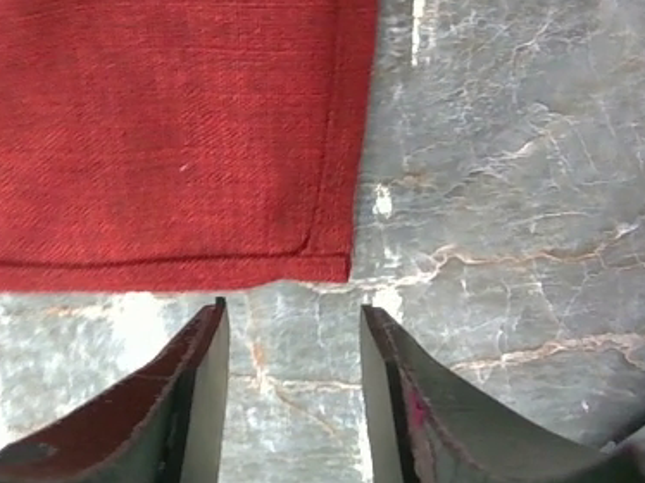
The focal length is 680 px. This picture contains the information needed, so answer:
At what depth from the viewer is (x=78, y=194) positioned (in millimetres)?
168

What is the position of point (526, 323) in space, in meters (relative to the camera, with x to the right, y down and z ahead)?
(0.058, 0.023, 0.196)

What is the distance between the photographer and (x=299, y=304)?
191 millimetres

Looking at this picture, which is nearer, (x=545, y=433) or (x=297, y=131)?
(x=545, y=433)

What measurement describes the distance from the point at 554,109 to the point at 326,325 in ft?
0.28

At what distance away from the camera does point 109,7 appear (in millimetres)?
141

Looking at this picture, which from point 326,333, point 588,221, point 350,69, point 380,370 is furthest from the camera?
point 326,333

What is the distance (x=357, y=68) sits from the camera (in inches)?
5.85

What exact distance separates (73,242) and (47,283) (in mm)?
16

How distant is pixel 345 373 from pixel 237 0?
0.380 ft

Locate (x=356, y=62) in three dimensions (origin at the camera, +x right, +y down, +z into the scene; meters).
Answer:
(0.007, -0.039, 0.148)

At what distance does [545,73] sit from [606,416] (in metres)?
0.12

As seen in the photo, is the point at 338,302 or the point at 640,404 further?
the point at 640,404

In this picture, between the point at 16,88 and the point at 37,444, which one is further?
the point at 16,88

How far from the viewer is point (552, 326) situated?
19.7 cm

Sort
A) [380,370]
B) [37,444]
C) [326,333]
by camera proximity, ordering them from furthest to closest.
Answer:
1. [326,333]
2. [380,370]
3. [37,444]

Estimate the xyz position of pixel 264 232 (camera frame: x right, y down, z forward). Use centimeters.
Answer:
(-1.5, -0.2, 17.5)

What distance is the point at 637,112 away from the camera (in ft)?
0.52

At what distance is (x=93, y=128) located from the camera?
0.517ft

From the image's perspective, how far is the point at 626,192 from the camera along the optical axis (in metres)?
0.17

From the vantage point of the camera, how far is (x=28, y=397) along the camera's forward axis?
0.21 meters

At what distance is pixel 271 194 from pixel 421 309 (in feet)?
0.18

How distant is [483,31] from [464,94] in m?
0.01
